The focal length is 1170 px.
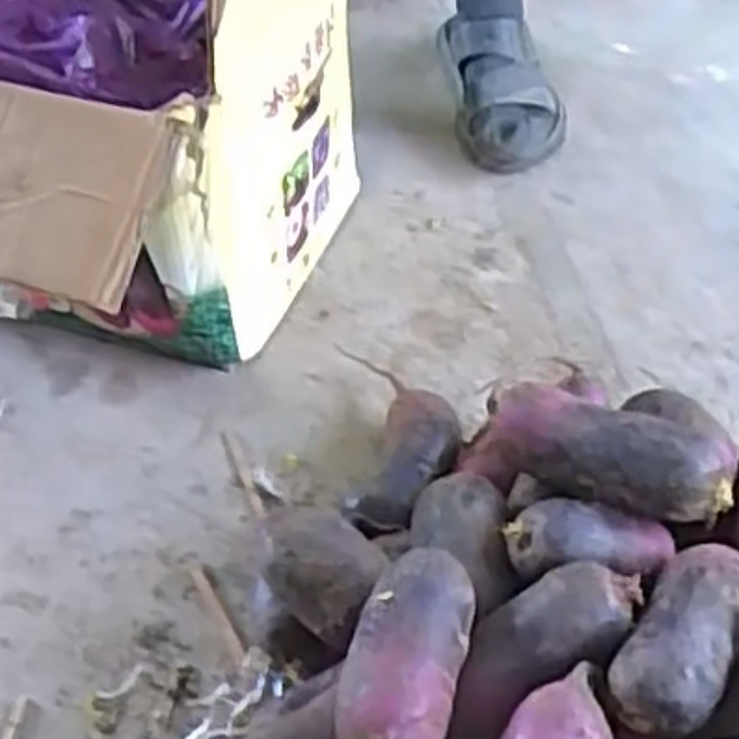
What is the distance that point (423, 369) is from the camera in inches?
39.81

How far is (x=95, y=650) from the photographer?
80.7cm

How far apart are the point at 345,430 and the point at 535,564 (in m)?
0.286

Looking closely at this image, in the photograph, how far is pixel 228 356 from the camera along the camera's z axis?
987 mm

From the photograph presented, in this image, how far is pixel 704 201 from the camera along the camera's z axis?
117.4 centimetres

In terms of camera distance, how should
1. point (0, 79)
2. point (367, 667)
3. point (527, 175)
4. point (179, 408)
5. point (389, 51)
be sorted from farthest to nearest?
point (389, 51) > point (527, 175) > point (179, 408) > point (0, 79) > point (367, 667)

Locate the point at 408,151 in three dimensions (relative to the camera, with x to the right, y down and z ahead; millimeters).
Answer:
(42, -236, 1267)

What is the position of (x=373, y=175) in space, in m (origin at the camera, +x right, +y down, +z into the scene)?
(0.003, -0.205, 1.235)

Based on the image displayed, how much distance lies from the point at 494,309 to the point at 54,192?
0.429 m

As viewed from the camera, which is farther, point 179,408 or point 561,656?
point 179,408

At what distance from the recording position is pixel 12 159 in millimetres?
804

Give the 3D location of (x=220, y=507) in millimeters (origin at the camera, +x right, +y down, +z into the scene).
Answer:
(-116, 107, 899)

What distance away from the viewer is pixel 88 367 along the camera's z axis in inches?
39.61

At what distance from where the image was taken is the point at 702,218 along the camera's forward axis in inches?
45.62

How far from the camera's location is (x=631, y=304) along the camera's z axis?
1044 millimetres

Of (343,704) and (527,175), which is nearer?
(343,704)

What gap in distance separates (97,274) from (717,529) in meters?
0.430

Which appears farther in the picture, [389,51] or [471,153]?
[389,51]

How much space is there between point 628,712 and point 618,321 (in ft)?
1.571

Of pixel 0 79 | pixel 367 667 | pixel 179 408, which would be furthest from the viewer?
pixel 179 408

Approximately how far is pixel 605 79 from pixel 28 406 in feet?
2.460

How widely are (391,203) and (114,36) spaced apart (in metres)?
0.384

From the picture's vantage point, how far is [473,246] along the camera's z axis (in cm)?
110.9
